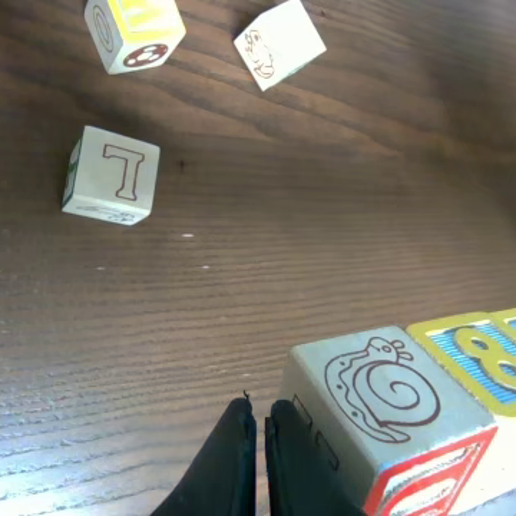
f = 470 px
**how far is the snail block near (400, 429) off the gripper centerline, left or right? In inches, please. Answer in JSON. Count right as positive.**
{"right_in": 0.9}

